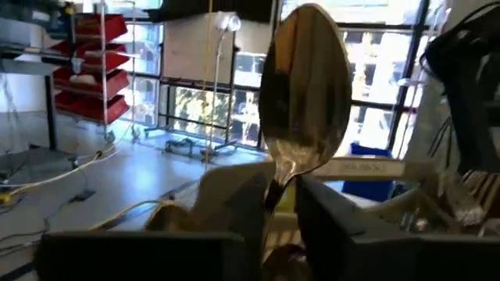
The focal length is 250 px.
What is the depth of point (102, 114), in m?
2.839
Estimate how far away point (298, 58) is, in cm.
8.7
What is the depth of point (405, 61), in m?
2.603
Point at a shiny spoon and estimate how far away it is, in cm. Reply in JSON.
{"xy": [305, 86], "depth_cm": 8.8}
